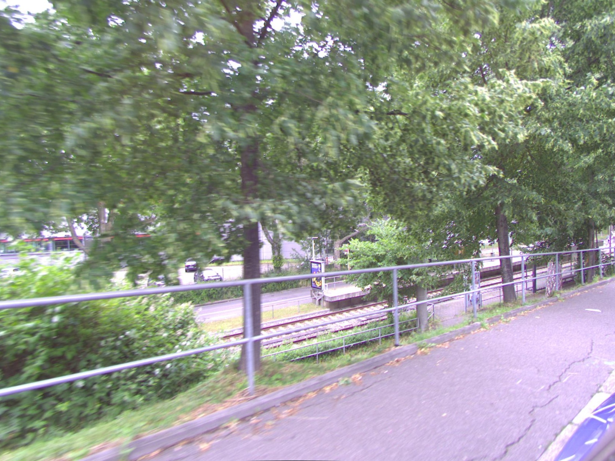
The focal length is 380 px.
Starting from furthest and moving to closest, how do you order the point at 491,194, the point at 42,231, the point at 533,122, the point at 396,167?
the point at 491,194, the point at 533,122, the point at 396,167, the point at 42,231

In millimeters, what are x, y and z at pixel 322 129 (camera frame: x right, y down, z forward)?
(99, -647, 2542)

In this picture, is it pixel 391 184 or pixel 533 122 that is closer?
pixel 391 184

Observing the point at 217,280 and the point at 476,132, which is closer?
the point at 476,132

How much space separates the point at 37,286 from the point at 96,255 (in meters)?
3.01

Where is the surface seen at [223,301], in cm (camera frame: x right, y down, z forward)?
(-699, 568, 3164)

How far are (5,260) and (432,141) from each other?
224 inches

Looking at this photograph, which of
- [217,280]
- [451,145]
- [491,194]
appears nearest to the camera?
[451,145]

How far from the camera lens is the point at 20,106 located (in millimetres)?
2716

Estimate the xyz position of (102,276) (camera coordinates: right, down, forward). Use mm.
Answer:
(-1492, 325, 2738)

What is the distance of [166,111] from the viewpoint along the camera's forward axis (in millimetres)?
2812

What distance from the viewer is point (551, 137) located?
644 centimetres

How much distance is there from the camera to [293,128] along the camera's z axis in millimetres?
2574

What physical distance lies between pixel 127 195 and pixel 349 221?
3.23 meters

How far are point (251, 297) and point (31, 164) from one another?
3069 cm

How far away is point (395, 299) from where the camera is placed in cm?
1876

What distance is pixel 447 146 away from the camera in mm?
4446

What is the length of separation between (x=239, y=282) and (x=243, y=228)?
3023 centimetres

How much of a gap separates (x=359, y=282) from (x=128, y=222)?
17.8m

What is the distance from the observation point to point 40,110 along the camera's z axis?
8.42 ft

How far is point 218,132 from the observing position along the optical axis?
2.36m

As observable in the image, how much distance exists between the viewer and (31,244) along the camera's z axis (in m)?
5.27

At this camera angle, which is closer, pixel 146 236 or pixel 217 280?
pixel 146 236
